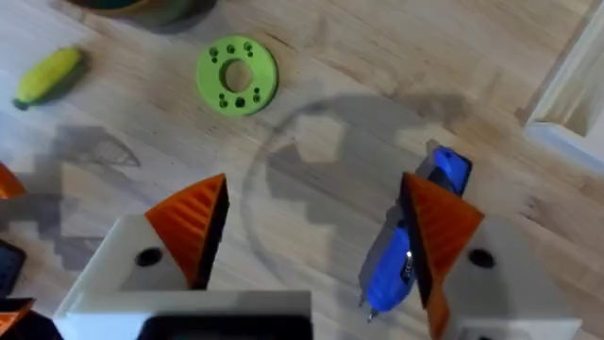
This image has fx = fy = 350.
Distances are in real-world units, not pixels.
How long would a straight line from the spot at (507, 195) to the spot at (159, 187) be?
~16.6 inches.

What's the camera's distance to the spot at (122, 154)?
~16.3 inches.

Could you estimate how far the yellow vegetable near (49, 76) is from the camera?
~14.7 inches.

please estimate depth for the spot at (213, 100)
~15.2 inches.

